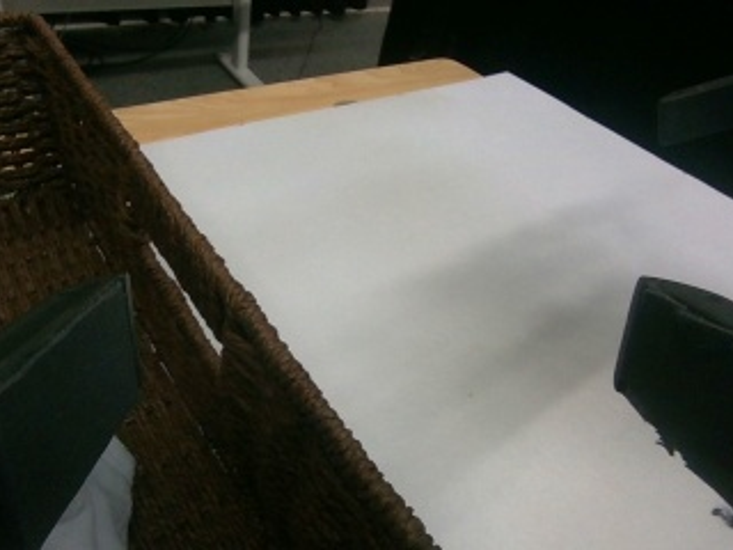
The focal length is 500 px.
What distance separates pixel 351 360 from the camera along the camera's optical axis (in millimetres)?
290

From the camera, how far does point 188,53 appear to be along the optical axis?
188.1cm

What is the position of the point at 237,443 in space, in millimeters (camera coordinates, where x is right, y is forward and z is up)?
(-52, 197, -68)

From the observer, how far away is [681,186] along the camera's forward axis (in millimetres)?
538

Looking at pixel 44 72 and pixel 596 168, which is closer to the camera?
pixel 44 72

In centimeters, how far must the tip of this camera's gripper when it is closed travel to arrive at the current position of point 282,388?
4.3

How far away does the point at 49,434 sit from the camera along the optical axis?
2.44 inches

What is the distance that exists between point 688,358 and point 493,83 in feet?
2.037

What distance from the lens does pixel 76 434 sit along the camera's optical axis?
68mm

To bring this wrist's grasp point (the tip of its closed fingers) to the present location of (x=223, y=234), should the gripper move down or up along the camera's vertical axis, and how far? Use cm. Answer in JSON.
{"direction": "up", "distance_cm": 3.6}

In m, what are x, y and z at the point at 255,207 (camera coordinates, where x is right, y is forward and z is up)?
(-0.084, 0.368, 0.051)

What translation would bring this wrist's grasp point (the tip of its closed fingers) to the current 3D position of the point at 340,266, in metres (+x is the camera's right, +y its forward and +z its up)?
(-0.020, 0.230, 0.013)

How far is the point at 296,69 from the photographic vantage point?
1.975 metres

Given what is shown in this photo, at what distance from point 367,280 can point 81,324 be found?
27.4cm

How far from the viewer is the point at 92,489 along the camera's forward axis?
179mm

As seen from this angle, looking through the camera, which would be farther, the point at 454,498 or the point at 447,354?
the point at 447,354

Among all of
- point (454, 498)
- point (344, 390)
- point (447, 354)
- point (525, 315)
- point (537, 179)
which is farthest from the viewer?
point (537, 179)

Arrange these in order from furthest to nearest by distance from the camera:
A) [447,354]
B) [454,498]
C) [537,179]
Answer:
[537,179], [447,354], [454,498]

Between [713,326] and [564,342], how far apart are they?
28.2cm

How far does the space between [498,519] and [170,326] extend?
0.181 m

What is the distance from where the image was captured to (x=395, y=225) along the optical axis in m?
0.389

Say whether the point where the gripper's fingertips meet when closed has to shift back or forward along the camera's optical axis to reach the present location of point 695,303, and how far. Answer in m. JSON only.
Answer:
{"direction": "back", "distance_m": 0.035}

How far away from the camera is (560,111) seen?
24.23 inches

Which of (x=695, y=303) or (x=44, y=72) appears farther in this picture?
(x=44, y=72)

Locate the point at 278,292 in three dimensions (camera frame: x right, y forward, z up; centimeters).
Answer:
(-5.7, 31.4, -1.1)

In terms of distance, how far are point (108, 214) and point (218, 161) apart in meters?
0.159

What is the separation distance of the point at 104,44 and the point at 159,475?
6.712 feet
